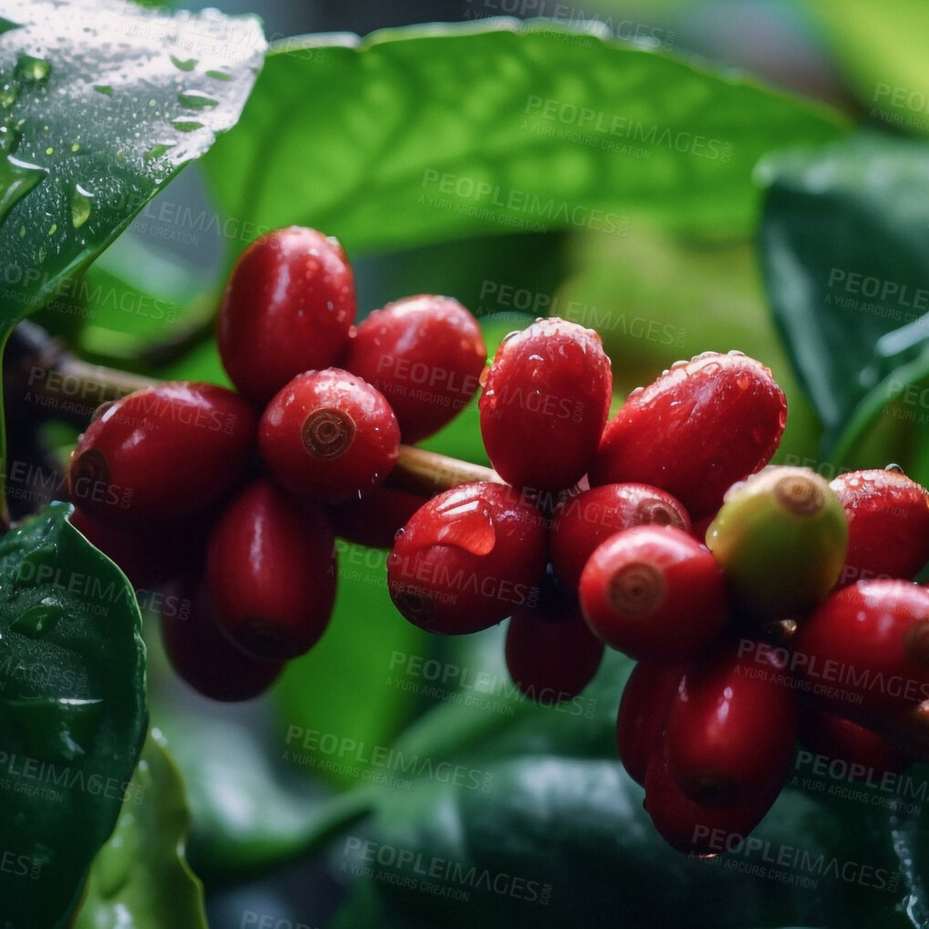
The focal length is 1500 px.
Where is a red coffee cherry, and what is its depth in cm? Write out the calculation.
Position in the image: (695, 430)
Edges: (592, 477), (782, 391)
Size in the image = sqrt((782 - 592)^2 + (477 - 391)^2) = 209 px
Actual size: about 1.6 cm
Depth = focal length * actual size / size in the image = 1500 * 1.6 / 209 = 11.5 cm
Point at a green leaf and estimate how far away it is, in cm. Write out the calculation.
Position in the image: (497, 136)
Edges: (204, 160), (837, 131)
Size in the image = sqrt((837 - 204)^2 + (160 - 131)^2) = 634 px
Actual size: about 7.7 cm
Depth = focal length * actual size / size in the image = 1500 * 7.7 / 634 = 18.2 cm
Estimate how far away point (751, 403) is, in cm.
11.7
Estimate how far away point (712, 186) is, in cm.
19.7
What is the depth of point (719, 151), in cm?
19.0
